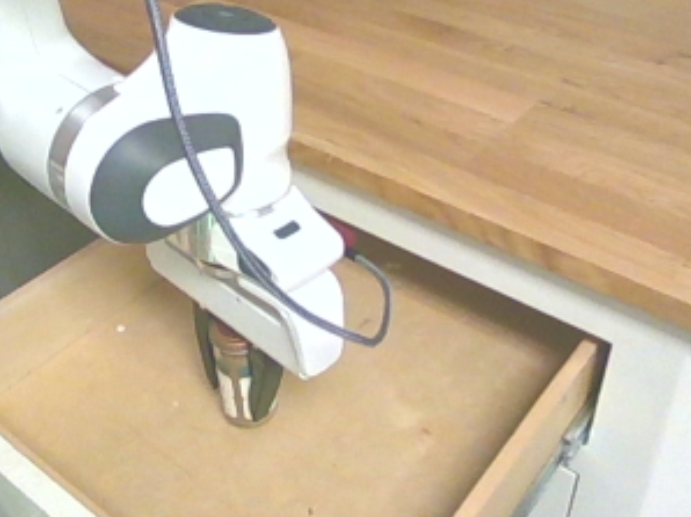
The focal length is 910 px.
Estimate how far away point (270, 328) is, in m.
0.662
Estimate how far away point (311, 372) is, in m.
0.643
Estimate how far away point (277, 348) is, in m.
0.664
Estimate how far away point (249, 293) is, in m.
0.672
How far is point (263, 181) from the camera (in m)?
0.626
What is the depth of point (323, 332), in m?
0.637
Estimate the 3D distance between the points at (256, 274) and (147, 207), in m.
0.116
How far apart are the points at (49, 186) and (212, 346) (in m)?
0.246
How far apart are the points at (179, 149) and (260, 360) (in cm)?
23.5
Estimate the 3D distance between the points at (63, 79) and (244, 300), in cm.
21.3
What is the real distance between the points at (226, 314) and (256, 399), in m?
0.082
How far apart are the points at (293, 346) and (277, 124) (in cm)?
16.2
